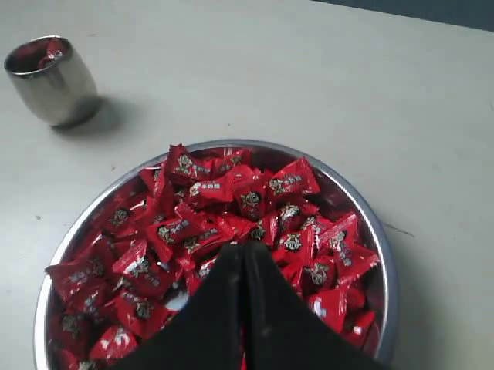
Prompt: Compare the steel bowl at (270, 156) with the cup at (57, 89): which one is closer to the camera? Return JSON.
Response: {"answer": "steel bowl"}

Prompt: Quick check: width of the cup at (57, 89) (mm)? Return JSON.
Response: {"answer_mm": 69}

